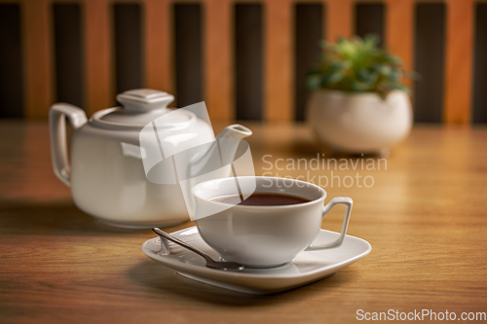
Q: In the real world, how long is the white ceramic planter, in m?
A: roughly 0.133 m
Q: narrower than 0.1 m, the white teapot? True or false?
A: false
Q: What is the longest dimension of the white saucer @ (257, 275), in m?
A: roughly 0.152 m
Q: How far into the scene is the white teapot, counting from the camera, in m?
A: roughly 0.670 m
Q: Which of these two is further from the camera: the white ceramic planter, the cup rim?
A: the white ceramic planter
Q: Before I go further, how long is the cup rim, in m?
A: roughly 0.095 m
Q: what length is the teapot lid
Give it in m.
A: roughly 0.087 m
